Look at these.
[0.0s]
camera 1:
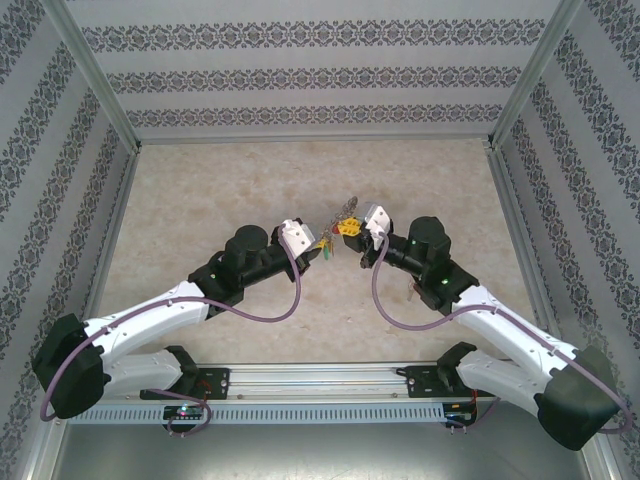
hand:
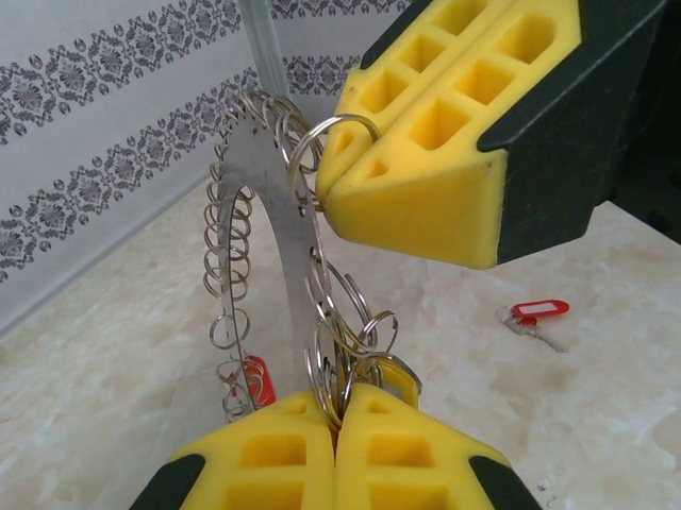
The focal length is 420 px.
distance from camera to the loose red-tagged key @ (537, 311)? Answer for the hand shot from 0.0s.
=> Looking through the camera, the loose red-tagged key @ (537, 311) is about 370mm away.
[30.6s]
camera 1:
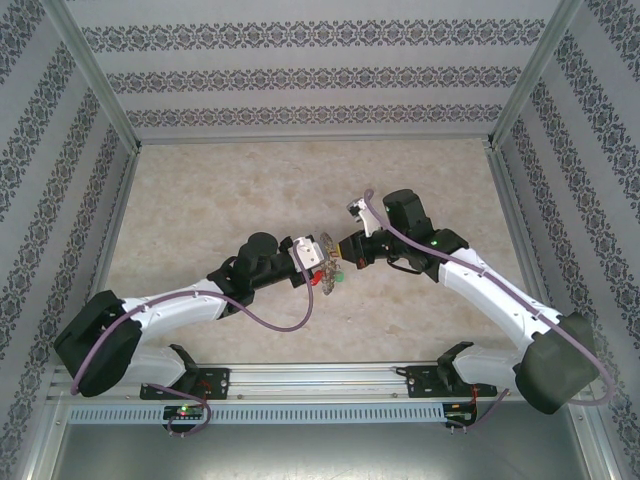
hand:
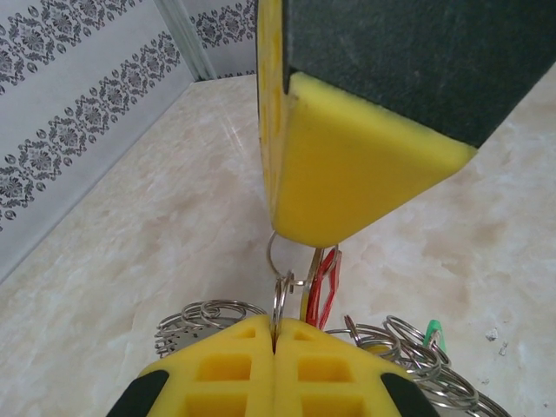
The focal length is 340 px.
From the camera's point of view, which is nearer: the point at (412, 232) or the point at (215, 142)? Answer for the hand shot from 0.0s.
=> Of the point at (412, 232) and the point at (215, 142), the one in front from the camera's view is the point at (412, 232).
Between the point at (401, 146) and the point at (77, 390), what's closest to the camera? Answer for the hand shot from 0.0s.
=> Looking at the point at (401, 146) and the point at (77, 390), the camera sits closer to the point at (401, 146).
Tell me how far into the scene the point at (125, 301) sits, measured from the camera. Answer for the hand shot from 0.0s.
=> Measured from the camera, the point at (125, 301) is 491mm away.
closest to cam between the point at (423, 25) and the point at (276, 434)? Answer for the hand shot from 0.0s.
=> Between the point at (276, 434) and the point at (423, 25), the nearer to the camera turns out to be the point at (276, 434).
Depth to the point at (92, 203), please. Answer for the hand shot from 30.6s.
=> The camera sees the point at (92, 203) at a depth of 523mm.
